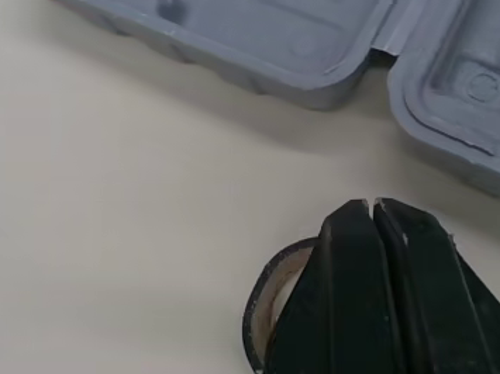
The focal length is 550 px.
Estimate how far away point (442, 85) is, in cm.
14.0
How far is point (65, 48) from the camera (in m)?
0.171
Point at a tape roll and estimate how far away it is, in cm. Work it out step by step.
Position in the image: (268, 300)
Edge pixels: (248, 358), (293, 243)
Apparent span = sqrt((293 - 248)**2 + (358 - 243)**2) = 123 px
Physical span ~ 2.9 cm
Distance = focal length * physical span / apparent span = 550 * 2.9 / 123 = 13.0 cm
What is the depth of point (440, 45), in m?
0.134
